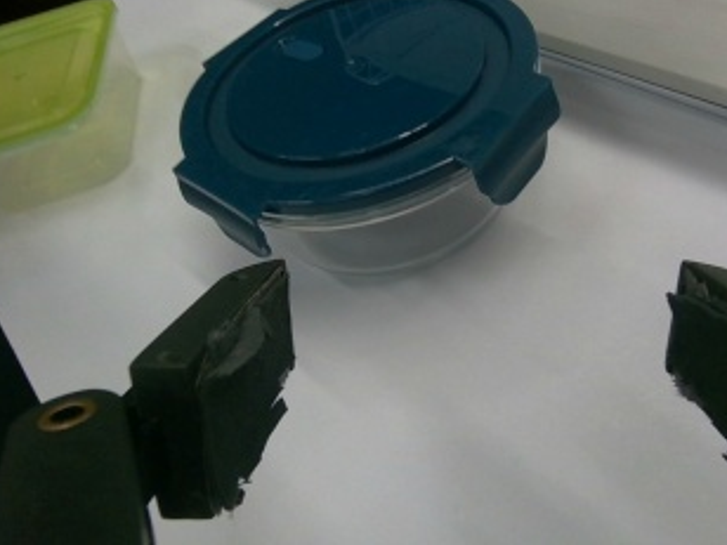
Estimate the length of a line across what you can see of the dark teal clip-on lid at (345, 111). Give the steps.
Physical span: about 13.7 cm
Edge pixels: (184, 146), (537, 71)
Span in pixels = sqrt((537 - 184)^2 + (146 - 71)^2) = 361 px
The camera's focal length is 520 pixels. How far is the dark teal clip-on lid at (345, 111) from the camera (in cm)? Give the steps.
Depth = focal length * physical span / span in pixels = 520 * 13.7 / 361 = 19.7 cm
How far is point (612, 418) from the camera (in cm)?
17.7
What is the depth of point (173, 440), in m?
0.06
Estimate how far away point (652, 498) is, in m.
0.16
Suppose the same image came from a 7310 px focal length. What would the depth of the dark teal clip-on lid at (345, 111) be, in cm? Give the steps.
Depth = focal length * physical span / span in pixels = 7310 * 13.7 / 361 = 277.4 cm
